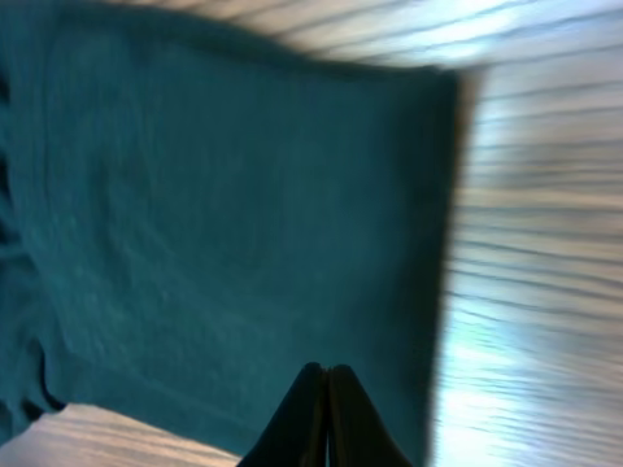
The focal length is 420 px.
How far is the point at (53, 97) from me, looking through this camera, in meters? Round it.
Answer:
0.20m
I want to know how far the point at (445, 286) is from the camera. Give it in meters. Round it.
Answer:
0.17m
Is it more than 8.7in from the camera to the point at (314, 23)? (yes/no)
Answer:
no
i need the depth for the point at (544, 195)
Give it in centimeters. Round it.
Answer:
14cm
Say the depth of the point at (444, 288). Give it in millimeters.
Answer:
168mm
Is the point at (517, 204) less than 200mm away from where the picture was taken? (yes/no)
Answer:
yes
